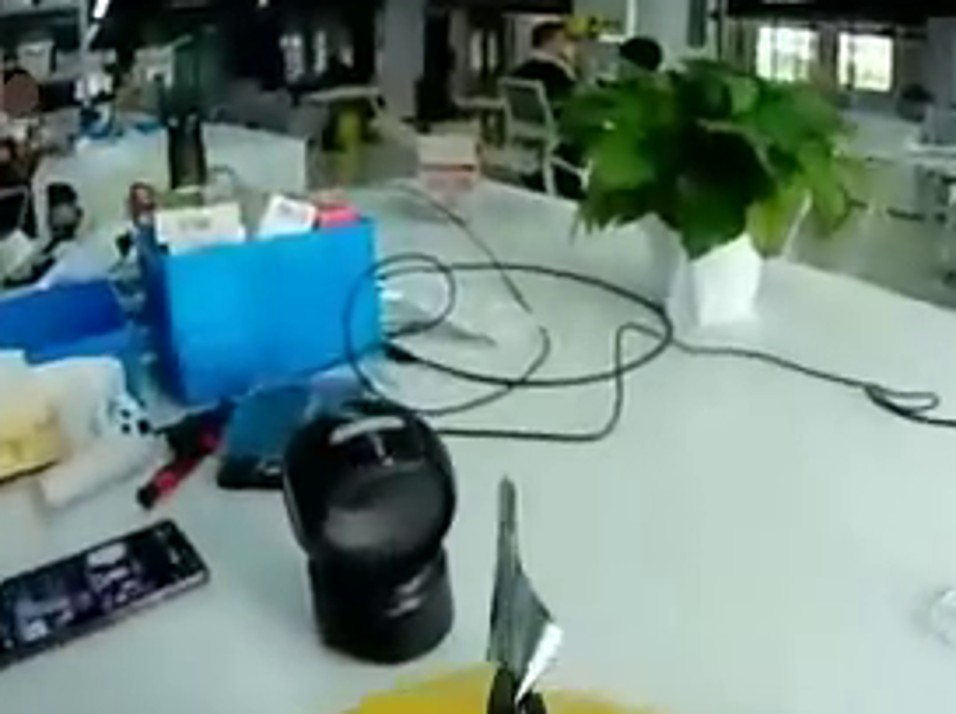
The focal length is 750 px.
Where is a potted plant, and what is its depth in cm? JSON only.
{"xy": [712, 155], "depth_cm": 75.4}
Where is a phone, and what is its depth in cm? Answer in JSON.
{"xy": [68, 596], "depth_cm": 37.2}
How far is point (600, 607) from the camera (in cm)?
42.2
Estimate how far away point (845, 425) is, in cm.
63.3
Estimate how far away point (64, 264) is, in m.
0.848
